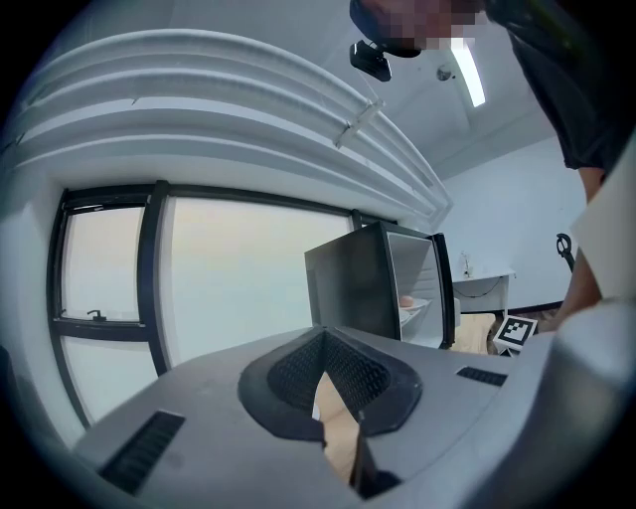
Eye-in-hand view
> Which is the more faraway one, the spot at pixel <370, 274> or the spot at pixel <293, 231>?
The spot at pixel <293, 231>.
> Which is the more faraway one, the spot at pixel <298, 319> or the spot at pixel <424, 145>?
The spot at pixel <424, 145>.
> Which is the more faraway one, the spot at pixel <235, 245> or the spot at pixel <226, 335>?
The spot at pixel <235, 245>.
> From the camera, how far is the spot at pixel <263, 280>?
96.0 centimetres.
> How far apart are the spot at pixel <370, 274> and the spot at pixel <293, 231> in real space, point to point?
93.4 centimetres.
> Find the distance between the spot at pixel <235, 245> and the spot at pixel <263, 280>.
30.5 centimetres.
> Between the spot at pixel <226, 335> and the spot at pixel <298, 319>, what's the distance?
49.5 centimetres.
